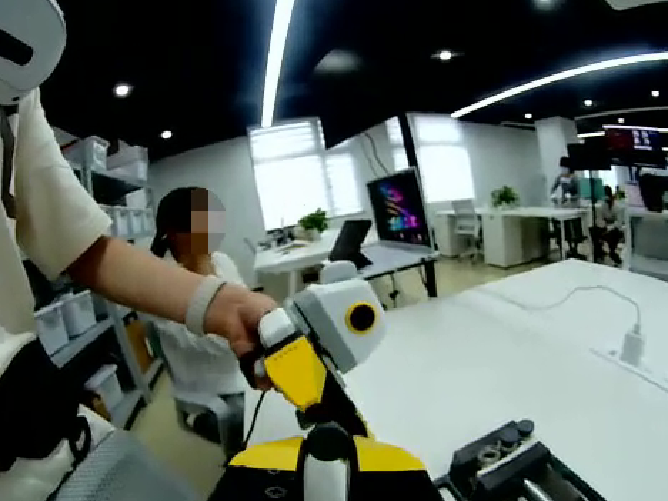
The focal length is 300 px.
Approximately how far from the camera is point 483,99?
4.093 m

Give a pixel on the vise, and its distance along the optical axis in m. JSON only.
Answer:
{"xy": [527, 481], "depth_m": 0.160}

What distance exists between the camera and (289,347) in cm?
16.7

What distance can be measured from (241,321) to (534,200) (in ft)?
21.115

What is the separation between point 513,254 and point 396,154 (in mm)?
2446

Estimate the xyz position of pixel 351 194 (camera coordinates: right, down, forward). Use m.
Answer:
(0.298, -0.925, 4.960)

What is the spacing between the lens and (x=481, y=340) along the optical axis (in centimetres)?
50.3

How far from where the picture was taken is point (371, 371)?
472mm

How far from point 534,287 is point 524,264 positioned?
11.776 feet

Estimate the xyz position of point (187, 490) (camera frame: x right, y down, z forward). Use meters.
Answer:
(-0.133, 0.212, 0.186)

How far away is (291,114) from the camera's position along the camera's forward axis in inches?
183.23

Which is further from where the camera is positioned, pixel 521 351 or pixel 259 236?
pixel 259 236

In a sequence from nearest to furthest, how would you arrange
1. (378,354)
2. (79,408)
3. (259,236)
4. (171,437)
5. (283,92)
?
(79,408) → (378,354) → (171,437) → (283,92) → (259,236)

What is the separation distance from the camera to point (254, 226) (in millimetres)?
4669

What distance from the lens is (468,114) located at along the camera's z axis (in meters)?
4.944

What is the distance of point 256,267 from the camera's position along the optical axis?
7.223 feet

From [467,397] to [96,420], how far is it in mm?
443

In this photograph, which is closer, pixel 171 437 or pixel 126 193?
pixel 171 437
